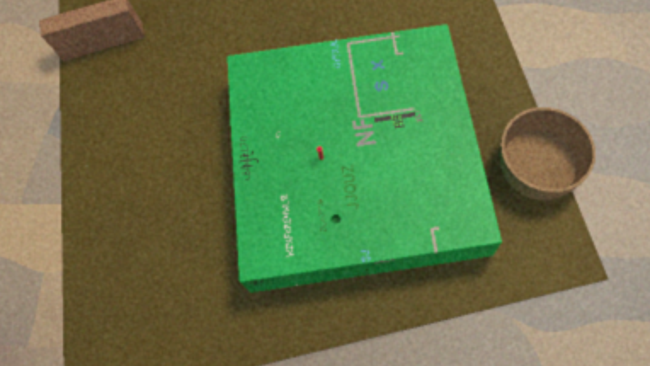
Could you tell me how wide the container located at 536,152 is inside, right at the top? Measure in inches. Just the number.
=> 2.6
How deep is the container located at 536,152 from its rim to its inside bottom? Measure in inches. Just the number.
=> 1.2
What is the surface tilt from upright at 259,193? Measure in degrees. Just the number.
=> 90
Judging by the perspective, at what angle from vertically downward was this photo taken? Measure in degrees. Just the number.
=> 21
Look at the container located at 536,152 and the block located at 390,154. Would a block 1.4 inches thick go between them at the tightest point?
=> nope
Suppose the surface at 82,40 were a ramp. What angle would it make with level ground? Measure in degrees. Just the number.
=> 90
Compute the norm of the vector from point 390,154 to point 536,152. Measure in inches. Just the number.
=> 5.0
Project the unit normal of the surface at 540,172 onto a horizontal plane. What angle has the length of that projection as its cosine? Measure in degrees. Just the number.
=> 90
